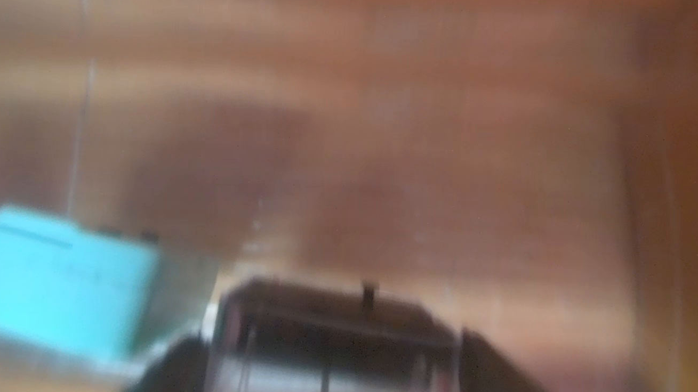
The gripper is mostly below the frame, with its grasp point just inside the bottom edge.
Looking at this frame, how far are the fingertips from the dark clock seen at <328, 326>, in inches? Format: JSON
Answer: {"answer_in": 0.7}
